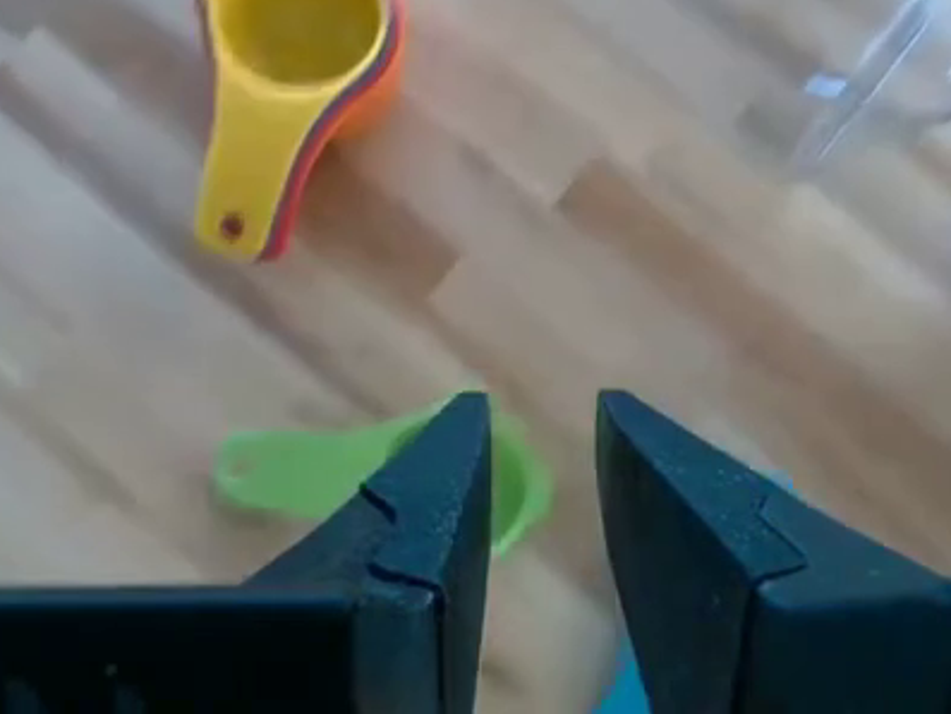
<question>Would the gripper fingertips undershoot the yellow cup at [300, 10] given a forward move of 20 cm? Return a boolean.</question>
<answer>true</answer>
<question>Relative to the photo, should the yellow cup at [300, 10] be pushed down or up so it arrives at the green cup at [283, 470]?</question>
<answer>down</answer>
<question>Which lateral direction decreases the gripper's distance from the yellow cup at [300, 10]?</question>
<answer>left</answer>
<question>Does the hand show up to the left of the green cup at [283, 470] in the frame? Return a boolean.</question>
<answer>false</answer>
